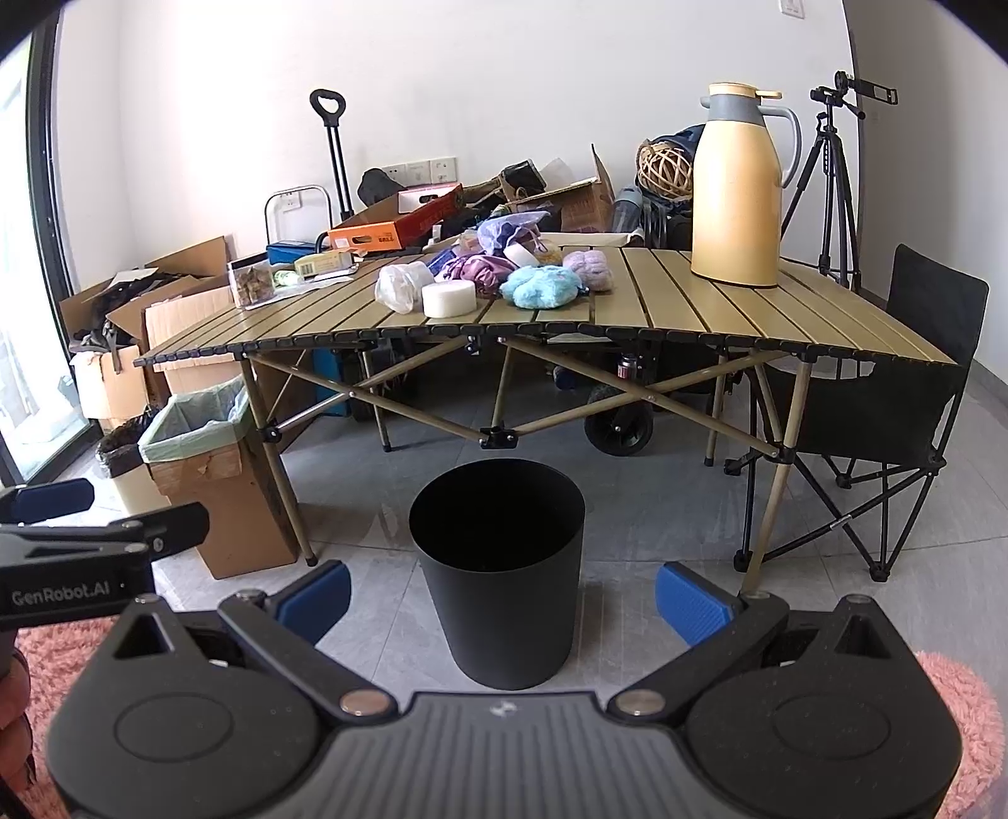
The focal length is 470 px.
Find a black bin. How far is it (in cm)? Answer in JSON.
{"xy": [498, 527], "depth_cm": 69.5}
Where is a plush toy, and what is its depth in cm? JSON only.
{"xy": [533, 288], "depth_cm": 47.2}
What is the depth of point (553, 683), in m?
0.624
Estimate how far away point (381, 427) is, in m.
1.159
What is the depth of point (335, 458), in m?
1.196
